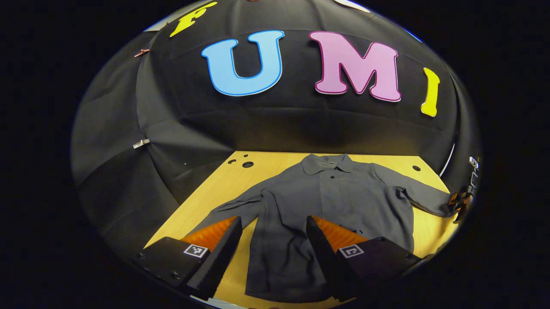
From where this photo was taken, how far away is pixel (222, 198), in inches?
16.1 inches.
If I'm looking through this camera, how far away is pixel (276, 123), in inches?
It's roughly 21.7 inches from the lens.
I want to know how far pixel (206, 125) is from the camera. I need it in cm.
It's 61.1 centimeters away.
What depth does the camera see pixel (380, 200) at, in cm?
It's 28.8 centimeters away.
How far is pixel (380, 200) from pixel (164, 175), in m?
About 0.966 meters apart.
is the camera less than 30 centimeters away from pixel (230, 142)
No.
